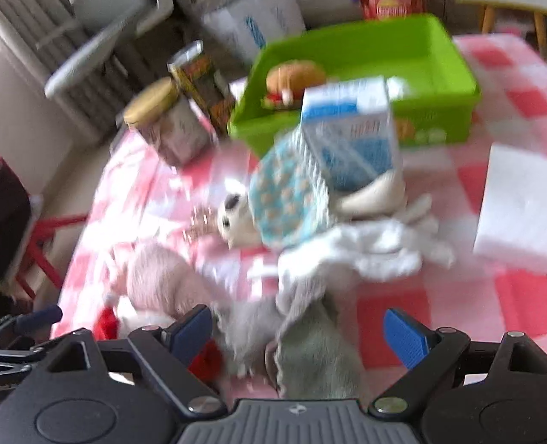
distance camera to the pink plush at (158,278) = 10 in
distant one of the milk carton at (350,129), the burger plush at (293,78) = the burger plush
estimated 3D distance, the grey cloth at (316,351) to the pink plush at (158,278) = 6 in
